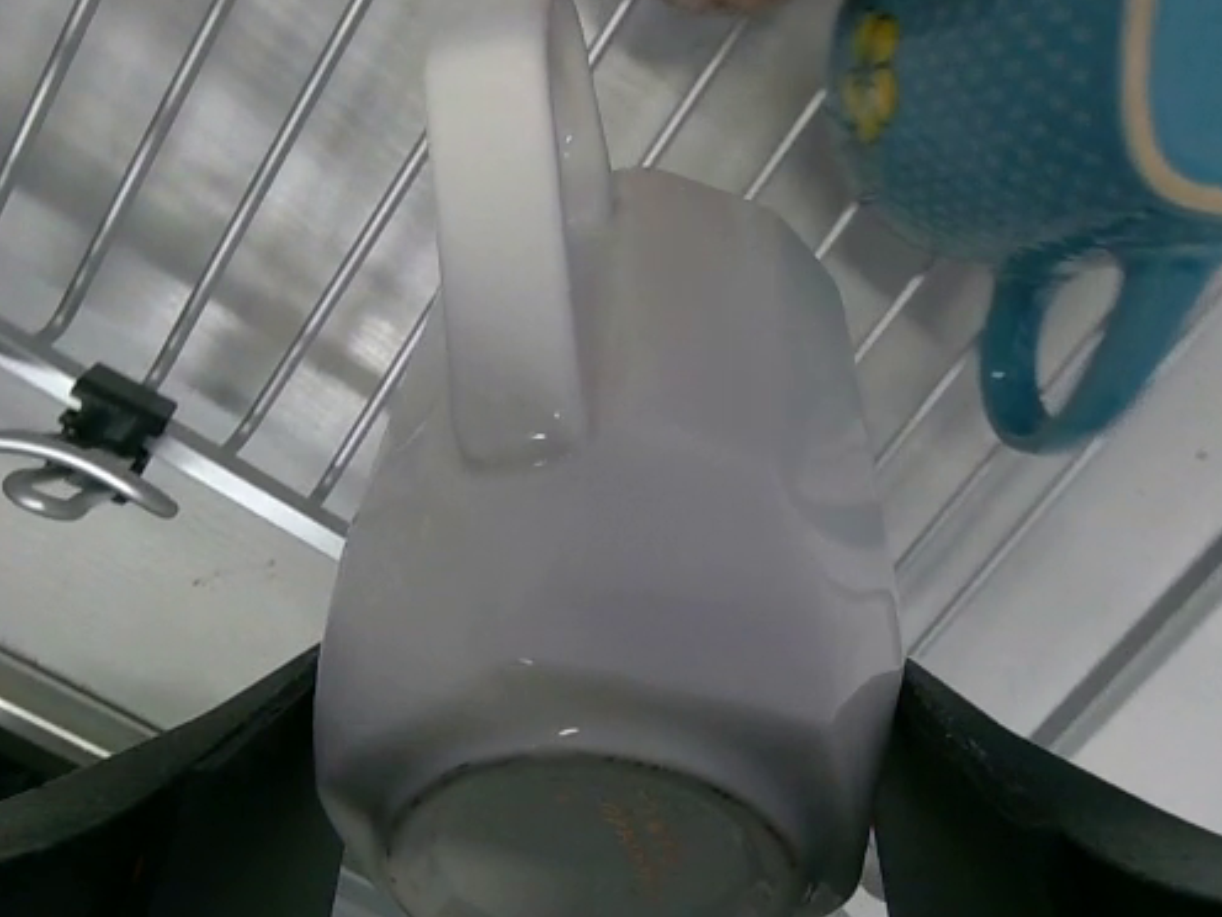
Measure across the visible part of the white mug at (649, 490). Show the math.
True size ~ 6.4 cm
Opposite edges: (386, 442), (883, 533)
Apparent size = sqrt((883 - 386)**2 + (533 - 442)**2) = 505 px
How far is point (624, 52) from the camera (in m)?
0.256
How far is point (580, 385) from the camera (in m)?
0.107
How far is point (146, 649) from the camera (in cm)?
31.2
